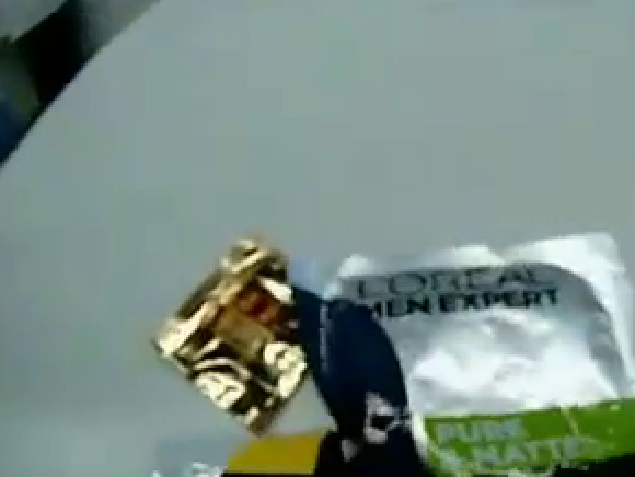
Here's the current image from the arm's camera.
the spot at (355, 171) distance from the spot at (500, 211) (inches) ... 2.9
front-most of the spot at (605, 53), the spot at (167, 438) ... spot at (167, 438)
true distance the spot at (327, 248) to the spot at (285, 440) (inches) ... 3.7
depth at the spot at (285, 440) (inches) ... 4.2
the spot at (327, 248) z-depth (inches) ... 7.5
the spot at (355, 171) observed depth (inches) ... 8.6
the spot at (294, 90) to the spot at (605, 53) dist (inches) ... 8.1
